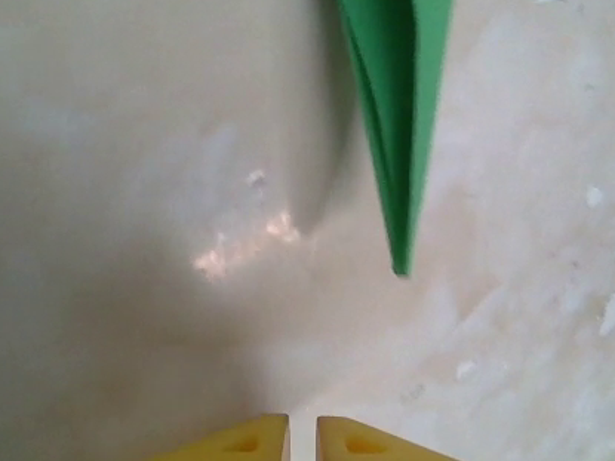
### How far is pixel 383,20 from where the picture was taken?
I'd estimate 7.8 cm.

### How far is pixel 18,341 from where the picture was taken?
I'd estimate 7.2 cm.

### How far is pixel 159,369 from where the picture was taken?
I'd estimate 8.5 cm.

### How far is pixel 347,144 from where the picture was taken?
I'd estimate 9.5 cm.

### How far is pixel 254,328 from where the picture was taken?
I'd estimate 9.3 cm.

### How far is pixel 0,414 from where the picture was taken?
I'd estimate 7.3 cm.

